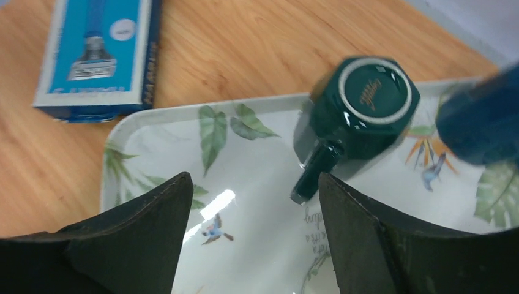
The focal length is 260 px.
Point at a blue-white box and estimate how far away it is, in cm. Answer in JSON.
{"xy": [96, 86], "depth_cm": 27.5}
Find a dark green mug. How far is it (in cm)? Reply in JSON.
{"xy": [365, 97], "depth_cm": 17.2}
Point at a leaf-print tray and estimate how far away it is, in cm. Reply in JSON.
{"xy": [256, 241], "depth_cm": 25.6}
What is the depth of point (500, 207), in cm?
25.9
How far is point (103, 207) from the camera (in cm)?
25.6
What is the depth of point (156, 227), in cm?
9.6
